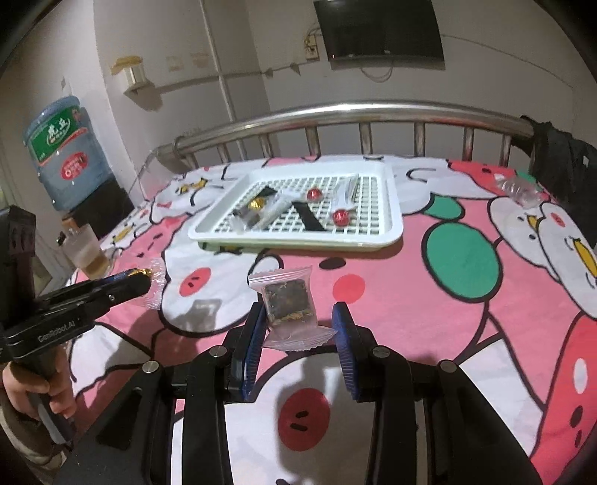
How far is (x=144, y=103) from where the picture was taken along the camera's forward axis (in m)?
0.55

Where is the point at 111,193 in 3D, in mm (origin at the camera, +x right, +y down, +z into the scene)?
(-662, -202, 606)

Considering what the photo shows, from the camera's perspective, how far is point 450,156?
1.24m

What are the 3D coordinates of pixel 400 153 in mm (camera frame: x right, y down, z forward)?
(721, -667, 1376)

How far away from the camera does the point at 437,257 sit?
0.24 meters

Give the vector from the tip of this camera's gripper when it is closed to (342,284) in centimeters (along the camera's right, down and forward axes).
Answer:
(5.0, 0.3, 12.1)

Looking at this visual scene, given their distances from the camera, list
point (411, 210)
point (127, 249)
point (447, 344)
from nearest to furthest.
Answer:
1. point (447, 344)
2. point (411, 210)
3. point (127, 249)

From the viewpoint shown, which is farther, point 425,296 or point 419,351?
point 425,296

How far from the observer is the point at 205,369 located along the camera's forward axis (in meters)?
0.07

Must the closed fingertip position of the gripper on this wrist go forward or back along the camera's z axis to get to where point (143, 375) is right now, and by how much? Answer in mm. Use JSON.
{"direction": "back", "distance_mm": 73}

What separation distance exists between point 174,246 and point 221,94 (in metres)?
0.98

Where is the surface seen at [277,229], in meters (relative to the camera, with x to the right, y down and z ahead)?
(-0.028, -0.030, 0.339)

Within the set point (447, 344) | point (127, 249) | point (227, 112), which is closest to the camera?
point (447, 344)

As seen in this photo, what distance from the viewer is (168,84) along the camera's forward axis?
2.023 ft

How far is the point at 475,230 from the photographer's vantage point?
262mm

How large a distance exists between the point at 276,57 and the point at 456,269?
1656 mm

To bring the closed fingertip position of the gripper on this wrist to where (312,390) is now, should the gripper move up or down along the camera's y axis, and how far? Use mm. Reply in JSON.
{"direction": "down", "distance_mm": 82}

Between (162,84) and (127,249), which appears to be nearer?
(127,249)

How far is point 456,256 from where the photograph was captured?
0.24 meters

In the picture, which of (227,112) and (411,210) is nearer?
(411,210)

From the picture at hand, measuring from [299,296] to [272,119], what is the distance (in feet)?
1.78

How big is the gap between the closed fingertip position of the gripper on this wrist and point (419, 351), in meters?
0.13

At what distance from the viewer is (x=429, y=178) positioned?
1.250 feet

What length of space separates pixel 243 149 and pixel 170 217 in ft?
2.83

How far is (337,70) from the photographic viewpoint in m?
1.14

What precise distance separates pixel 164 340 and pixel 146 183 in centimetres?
63.6

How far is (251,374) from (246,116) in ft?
4.63
